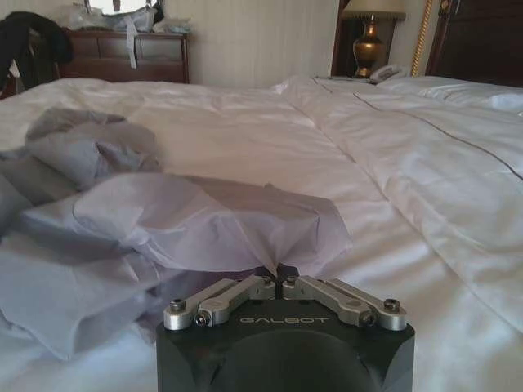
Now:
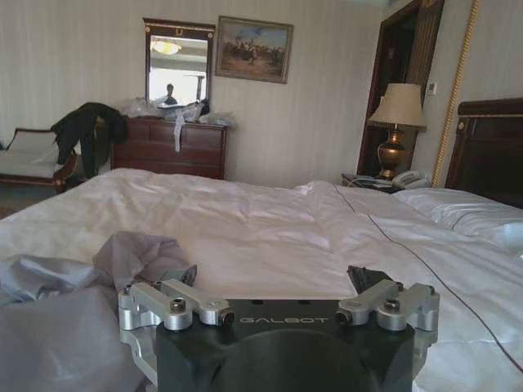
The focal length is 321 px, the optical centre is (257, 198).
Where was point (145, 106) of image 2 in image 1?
[86, 14]
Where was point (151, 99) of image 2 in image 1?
[93, 6]
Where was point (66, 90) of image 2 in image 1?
out of view
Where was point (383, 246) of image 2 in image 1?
[375, 113]
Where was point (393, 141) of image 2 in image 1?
[369, 34]
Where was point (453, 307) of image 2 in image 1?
[462, 150]
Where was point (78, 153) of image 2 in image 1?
[17, 76]
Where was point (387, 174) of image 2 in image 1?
[364, 73]
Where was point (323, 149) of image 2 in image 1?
[293, 57]
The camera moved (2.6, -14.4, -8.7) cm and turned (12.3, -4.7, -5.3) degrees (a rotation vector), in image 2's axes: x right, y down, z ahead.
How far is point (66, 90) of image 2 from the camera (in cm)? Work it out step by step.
Same point in image 1: out of view, so can't triangulate
Depth: about 354.4 cm
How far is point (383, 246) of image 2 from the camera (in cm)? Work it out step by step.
Same point in image 1: (375, 113)
Lens distortion: small
With the camera's turn undone = (375, 113) rotated by (-12.3, 4.7, 5.3) degrees = (406, 194)
Shift in y = 194 - 246 = -52 px
Pixels from centre = 194 - 198 = -4 px
Depth = (focal length * move down - pixels from centre * move ahead) / shift = (321 * (-14.4) - (-4) * (-8.7)) / (-52) = (-4622.4 - 34.8) / (-52) = -4657.2 / (-52) = 89.6 cm
